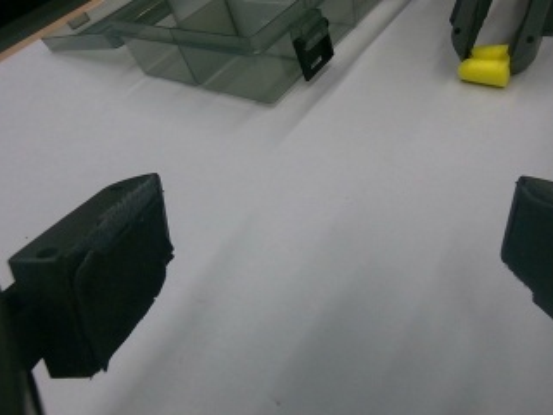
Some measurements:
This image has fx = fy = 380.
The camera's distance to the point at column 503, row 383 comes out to 10.2 cm.
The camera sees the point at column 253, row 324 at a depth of 13.5 cm.
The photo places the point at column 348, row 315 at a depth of 12.7 cm.
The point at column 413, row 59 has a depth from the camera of 21.3 cm.
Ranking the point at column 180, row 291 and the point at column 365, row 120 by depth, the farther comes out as the point at column 365, row 120.
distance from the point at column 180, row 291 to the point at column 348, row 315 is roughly 6.8 cm
